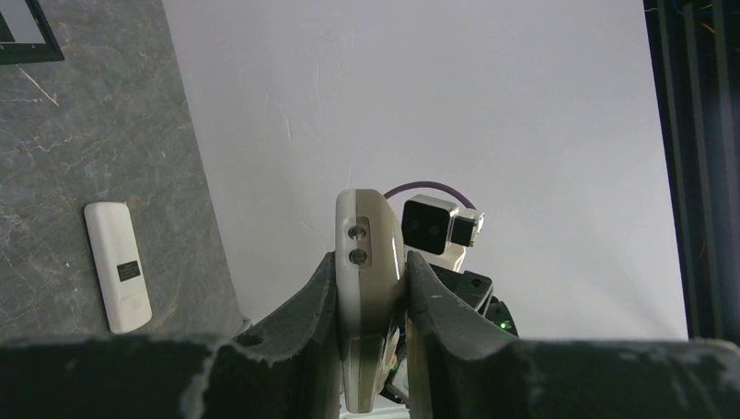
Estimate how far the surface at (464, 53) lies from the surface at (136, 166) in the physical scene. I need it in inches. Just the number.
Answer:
23.8
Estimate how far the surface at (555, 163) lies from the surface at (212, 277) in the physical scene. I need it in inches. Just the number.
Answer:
27.1
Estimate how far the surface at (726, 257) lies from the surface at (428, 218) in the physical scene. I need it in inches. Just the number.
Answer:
95.1
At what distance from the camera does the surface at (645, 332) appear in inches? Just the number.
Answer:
33.5
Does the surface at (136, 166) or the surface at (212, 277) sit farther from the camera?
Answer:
surface at (212, 277)
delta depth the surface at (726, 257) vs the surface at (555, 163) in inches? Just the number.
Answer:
45.6
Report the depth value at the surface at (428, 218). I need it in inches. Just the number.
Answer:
13.1
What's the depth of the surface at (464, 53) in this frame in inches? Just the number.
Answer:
30.5
